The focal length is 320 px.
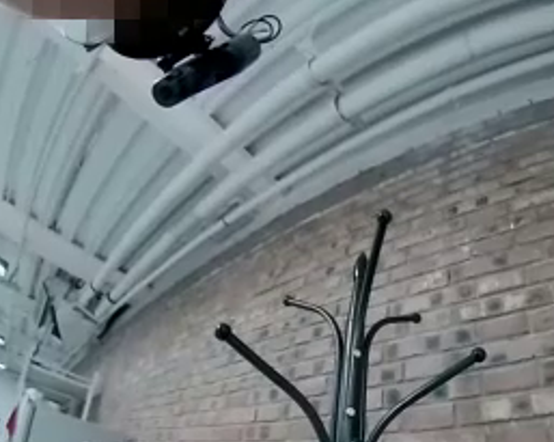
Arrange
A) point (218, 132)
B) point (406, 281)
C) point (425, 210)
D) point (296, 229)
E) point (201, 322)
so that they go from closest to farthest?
point (406, 281), point (425, 210), point (296, 229), point (201, 322), point (218, 132)

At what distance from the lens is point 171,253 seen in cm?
209.9

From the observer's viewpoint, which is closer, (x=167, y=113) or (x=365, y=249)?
(x=365, y=249)

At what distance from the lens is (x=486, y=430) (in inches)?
16.47

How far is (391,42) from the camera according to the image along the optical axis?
1.003 metres

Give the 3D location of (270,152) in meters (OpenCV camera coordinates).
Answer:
(-0.031, -0.280, 1.446)

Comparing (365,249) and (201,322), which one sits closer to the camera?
(365,249)

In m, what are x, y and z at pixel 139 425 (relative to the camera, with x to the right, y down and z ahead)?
(-0.825, 0.999, 1.611)

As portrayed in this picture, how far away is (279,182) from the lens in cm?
155.4

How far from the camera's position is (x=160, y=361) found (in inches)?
71.12

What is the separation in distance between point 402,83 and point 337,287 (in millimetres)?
719

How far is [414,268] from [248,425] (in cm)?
71.3

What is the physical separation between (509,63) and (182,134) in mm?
1463

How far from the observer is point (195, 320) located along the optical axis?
1734mm

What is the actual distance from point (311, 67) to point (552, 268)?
3.261 ft

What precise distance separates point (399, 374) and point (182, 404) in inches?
42.90

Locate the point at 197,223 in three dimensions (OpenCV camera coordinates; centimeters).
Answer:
(-40.9, 0.4, 183.5)

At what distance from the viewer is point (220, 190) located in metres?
1.653

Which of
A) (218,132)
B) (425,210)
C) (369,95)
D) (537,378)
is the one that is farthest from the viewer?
(218,132)

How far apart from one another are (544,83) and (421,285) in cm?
96.9

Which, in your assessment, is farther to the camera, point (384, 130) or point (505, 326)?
point (384, 130)

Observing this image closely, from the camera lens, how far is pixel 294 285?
121.9cm

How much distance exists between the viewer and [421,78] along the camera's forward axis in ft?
3.427
